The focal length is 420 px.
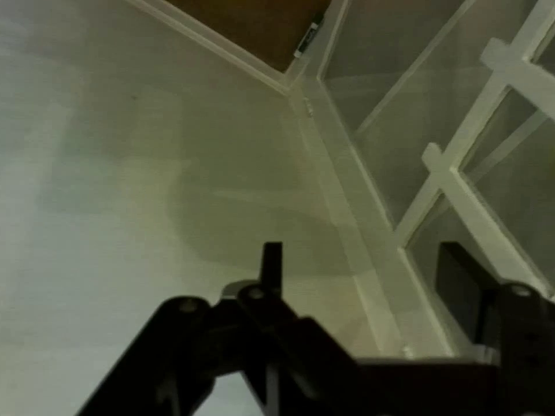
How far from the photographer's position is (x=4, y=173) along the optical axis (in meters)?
0.397

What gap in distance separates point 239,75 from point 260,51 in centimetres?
15.2

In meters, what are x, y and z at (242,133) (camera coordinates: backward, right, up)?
(-0.766, -0.063, 0.135)

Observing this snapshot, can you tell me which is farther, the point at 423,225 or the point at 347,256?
the point at 347,256

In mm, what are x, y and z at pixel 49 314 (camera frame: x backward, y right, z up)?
(-328, -174, -81)

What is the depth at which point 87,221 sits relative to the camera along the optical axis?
41.4cm

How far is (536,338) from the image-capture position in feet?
0.305

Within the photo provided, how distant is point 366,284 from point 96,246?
365 millimetres

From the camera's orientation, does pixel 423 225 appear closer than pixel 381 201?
Yes

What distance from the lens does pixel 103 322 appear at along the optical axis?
349 mm

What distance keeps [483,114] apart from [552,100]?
0.085 m

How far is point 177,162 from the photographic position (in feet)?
1.894

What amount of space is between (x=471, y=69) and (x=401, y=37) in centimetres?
21.8

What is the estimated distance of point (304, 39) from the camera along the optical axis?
3.561ft

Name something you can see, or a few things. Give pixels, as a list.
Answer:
- pane (549, 185)

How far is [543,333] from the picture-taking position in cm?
9.5

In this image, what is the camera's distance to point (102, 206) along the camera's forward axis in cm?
44.1

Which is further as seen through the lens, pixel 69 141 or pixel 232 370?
pixel 69 141
